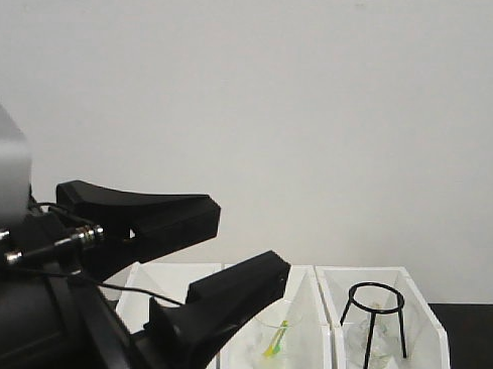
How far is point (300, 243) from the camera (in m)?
0.907
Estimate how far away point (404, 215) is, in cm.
88.5
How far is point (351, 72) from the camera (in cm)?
78.7
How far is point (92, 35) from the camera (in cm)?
77.6
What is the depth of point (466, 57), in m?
0.776
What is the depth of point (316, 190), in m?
0.864
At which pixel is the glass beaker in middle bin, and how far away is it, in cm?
(276, 358), 80.5 cm
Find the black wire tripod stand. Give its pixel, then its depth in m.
(350, 293), 0.858 m
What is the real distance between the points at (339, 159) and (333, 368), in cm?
35.3
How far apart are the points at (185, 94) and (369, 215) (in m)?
0.381
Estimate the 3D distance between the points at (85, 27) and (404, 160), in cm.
56.3
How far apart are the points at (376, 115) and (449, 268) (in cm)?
33.3
